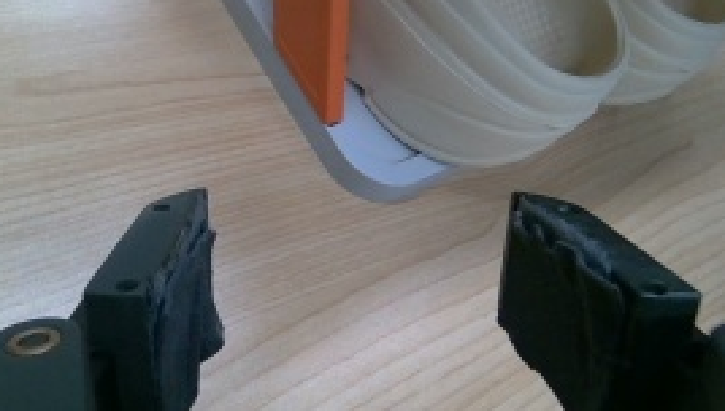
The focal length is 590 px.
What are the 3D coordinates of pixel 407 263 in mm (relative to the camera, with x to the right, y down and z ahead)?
(15, 20, 208)

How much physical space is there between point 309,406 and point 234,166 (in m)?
0.08

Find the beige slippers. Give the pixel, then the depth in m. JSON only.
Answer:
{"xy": [485, 25], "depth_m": 0.183}

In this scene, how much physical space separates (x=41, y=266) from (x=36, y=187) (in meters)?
0.02

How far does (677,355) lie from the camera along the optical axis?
77mm

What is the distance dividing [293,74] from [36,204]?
0.10 metres

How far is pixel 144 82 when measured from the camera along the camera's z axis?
19.3 centimetres

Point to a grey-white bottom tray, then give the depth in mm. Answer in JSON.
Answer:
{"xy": [363, 166], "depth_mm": 204}

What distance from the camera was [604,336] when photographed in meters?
0.08

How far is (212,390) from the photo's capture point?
15.7 cm

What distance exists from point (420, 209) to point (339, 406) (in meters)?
0.08

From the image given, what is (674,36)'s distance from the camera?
24.2 centimetres

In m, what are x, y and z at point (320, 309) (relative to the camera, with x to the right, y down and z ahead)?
(-0.014, 0.033, 0.184)

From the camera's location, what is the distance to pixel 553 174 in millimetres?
266

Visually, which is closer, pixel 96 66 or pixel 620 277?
pixel 620 277

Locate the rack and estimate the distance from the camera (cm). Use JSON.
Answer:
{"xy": [309, 20], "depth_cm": 19.1}

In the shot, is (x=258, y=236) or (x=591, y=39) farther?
(x=591, y=39)

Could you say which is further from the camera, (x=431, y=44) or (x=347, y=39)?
(x=347, y=39)

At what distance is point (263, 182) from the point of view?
0.20 metres

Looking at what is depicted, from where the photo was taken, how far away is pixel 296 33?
199mm
